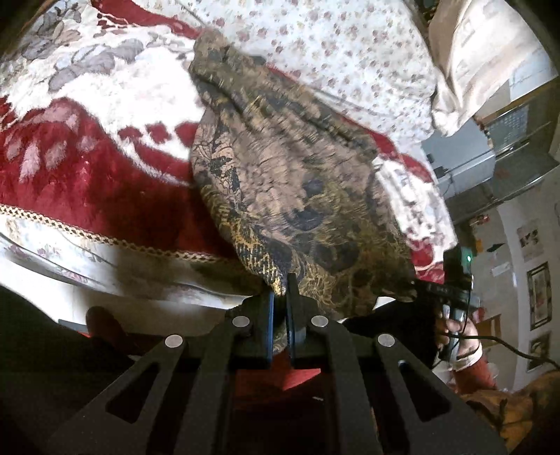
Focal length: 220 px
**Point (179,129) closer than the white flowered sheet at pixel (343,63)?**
Yes.

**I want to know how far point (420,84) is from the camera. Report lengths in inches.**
23.4

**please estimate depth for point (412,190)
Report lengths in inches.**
23.8

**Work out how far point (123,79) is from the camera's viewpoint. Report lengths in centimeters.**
13.4

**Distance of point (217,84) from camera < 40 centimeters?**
Yes.

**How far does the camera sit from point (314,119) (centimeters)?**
30.1

